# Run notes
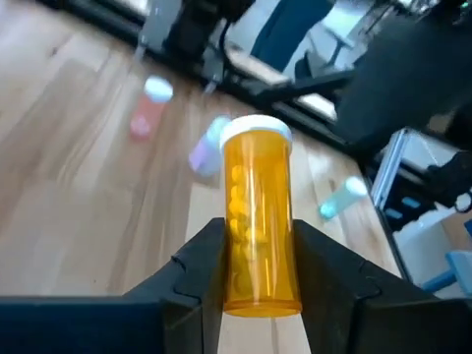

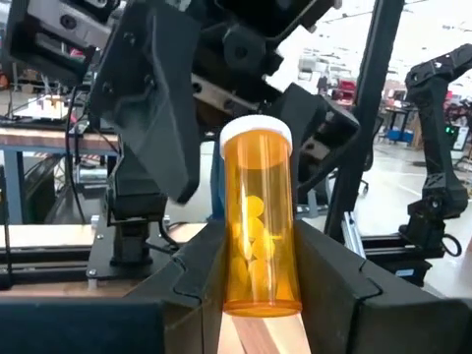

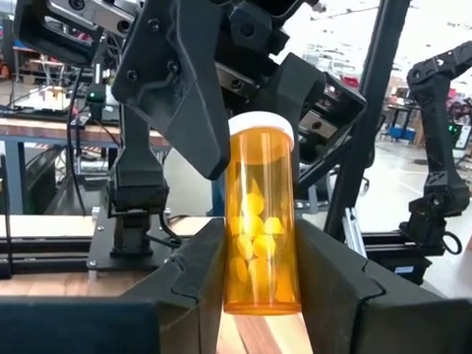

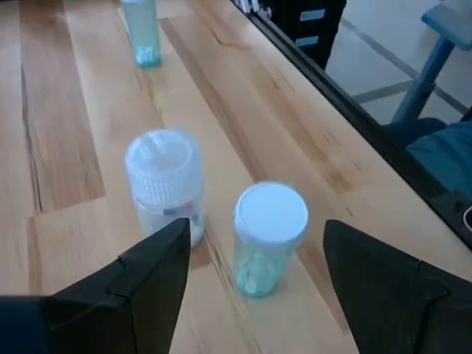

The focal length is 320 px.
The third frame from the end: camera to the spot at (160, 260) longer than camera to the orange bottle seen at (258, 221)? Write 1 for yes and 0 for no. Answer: 1
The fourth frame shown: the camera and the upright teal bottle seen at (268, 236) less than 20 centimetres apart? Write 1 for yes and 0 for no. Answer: 1
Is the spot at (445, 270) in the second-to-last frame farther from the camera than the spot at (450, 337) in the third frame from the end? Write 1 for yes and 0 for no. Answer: 1
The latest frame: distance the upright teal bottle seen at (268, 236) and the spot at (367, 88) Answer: 181.5 centimetres
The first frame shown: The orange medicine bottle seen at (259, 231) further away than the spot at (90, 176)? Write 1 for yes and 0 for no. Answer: 0
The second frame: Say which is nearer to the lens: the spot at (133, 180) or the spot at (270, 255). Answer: The spot at (270, 255)
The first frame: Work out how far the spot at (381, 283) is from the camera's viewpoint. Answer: 6.4 centimetres
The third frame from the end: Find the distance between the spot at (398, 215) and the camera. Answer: 297.9 centimetres
